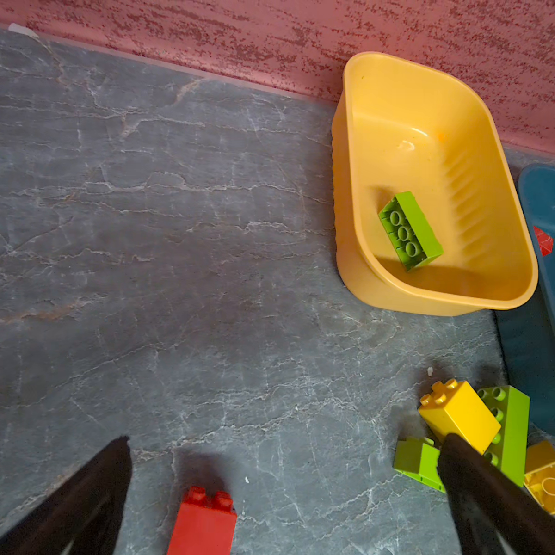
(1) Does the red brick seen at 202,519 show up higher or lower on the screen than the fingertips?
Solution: lower
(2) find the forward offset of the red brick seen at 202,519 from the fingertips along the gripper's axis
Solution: 3.5 cm
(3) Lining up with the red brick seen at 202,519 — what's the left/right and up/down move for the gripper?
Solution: left 4.4 cm / down 9.8 cm
